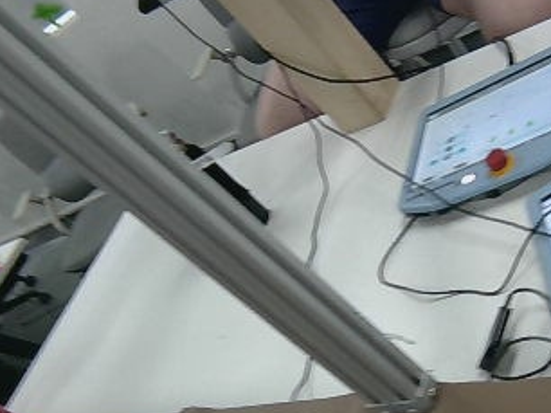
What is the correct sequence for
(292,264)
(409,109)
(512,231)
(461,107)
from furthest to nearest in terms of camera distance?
(409,109), (461,107), (512,231), (292,264)

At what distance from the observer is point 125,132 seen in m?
0.552

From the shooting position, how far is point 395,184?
107.5 cm

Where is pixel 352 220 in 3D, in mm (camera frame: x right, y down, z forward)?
(100, 18, 1088)

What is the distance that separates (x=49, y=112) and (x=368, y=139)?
701 millimetres

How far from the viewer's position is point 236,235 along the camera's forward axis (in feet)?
1.920

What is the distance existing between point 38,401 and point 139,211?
827mm

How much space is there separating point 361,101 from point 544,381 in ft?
2.076

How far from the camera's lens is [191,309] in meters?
1.215

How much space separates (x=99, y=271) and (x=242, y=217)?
36.54 inches

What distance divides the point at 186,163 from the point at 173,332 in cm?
66.2

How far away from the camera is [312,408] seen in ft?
2.509

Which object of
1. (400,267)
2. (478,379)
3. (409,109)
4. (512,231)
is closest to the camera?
(478,379)

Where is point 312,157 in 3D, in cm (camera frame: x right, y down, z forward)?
(5.6, -7.3, 127.0)

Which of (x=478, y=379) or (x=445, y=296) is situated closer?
(x=478, y=379)

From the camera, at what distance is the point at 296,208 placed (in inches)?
47.46

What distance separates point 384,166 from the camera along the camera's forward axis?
111.0 centimetres

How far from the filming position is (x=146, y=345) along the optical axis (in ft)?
3.999

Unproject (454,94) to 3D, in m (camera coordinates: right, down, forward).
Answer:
(0.235, -0.147, 1.091)

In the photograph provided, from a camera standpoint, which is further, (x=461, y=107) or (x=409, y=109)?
(x=409, y=109)

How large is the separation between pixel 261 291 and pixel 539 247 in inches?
13.93

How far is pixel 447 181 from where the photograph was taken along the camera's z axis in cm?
98.7
